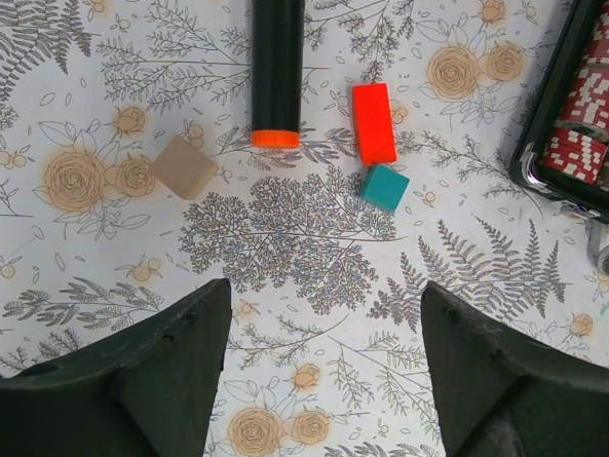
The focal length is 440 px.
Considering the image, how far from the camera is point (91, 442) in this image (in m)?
0.065

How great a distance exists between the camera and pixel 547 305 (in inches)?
13.11

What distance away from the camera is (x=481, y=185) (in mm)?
326

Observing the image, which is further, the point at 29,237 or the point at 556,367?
the point at 29,237

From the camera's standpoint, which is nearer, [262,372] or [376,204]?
[376,204]

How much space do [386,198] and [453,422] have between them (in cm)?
20.3

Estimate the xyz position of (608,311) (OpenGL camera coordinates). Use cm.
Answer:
(24.3, -6.7, -33.6)

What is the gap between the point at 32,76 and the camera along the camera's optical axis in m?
0.308

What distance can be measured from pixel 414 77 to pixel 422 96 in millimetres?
15

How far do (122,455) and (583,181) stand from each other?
315 mm

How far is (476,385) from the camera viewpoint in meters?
0.089

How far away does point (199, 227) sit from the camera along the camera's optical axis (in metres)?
0.318

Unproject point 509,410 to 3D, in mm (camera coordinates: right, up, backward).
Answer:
(35, -31, -73)

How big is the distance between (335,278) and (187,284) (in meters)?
0.106

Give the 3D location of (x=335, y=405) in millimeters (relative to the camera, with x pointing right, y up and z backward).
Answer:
(24, -133, -329)

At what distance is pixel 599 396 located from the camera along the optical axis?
0.048 meters

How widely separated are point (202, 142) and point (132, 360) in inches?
9.93

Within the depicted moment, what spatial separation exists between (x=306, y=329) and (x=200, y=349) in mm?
216

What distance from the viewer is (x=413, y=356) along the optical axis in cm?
33.0

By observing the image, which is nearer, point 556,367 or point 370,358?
point 556,367

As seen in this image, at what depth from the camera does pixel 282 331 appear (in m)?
0.324
